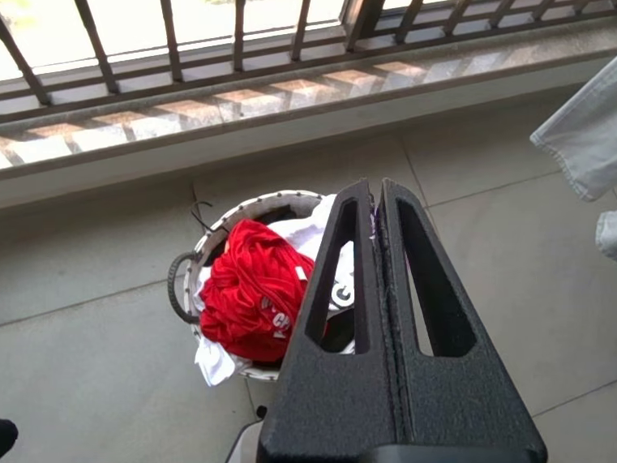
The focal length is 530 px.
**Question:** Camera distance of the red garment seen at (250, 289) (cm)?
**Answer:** 91.8 cm

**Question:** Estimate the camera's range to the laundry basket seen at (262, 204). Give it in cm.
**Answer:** 107.5 cm

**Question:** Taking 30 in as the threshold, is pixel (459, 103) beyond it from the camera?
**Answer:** Yes

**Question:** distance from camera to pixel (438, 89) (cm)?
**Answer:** 137.0 cm

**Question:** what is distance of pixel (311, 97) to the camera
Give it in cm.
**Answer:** 124.4 cm

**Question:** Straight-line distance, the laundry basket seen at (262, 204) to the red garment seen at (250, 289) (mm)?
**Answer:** 222 mm

